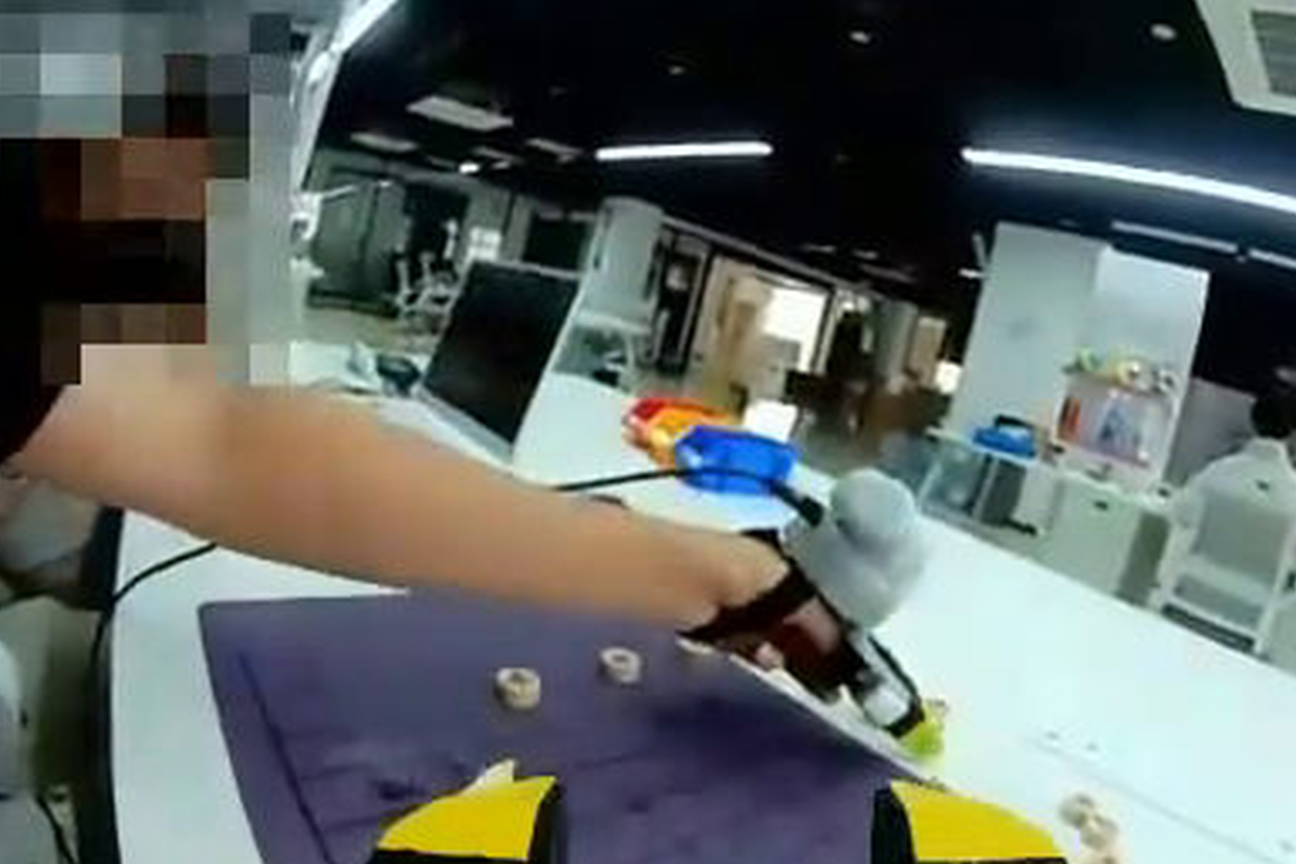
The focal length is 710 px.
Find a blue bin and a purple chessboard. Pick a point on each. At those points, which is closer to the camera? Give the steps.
Blue bin: at (720, 460), depth ≈ 105.7 cm
Purple chessboard: at (720, 808), depth ≈ 35.0 cm
Depths: 35.0 < 105.7
Answer: purple chessboard
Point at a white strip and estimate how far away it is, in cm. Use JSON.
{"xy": [1058, 163], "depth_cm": 362.6}
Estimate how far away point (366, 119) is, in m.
4.999
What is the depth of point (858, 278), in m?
5.231
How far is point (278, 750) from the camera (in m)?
0.283
